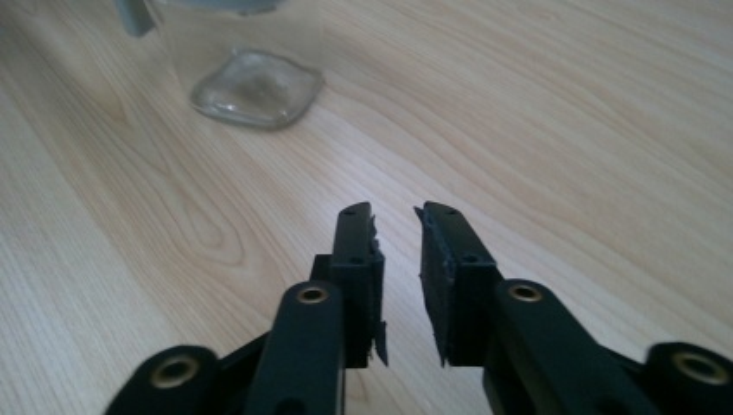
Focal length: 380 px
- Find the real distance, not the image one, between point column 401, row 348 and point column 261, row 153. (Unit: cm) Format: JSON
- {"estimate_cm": 12.3}
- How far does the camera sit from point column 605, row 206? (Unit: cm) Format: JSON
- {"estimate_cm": 19.6}
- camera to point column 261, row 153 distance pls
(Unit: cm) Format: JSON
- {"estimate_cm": 20.3}
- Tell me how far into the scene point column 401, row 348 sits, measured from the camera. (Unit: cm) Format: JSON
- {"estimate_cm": 14.8}
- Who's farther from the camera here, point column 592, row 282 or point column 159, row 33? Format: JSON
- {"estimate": "point column 159, row 33"}
